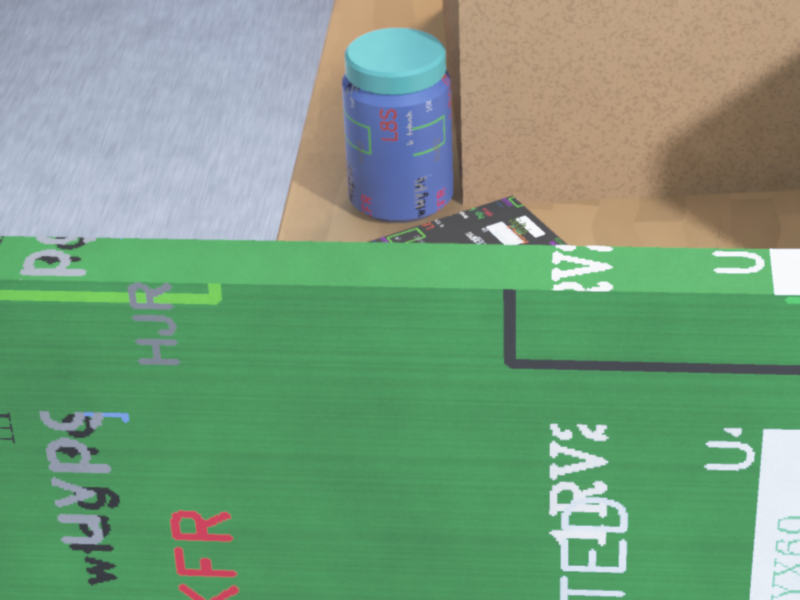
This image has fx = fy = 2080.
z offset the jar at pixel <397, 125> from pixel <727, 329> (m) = 0.7
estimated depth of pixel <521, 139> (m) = 1.2
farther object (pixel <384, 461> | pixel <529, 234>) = pixel <529, 234>
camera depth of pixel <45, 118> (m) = 2.7
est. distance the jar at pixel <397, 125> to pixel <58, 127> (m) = 1.6
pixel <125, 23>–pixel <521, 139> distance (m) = 1.8
